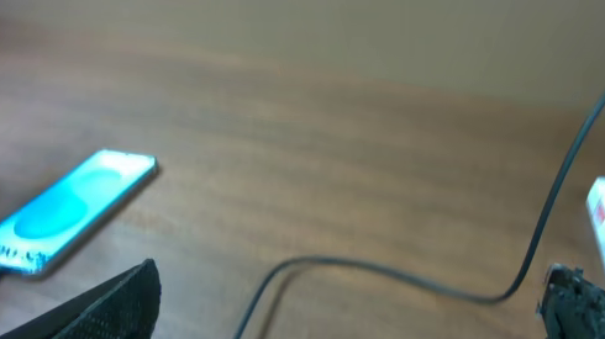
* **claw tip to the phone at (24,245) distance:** 31.2 centimeters
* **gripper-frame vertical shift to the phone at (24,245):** 12.0 centimeters down
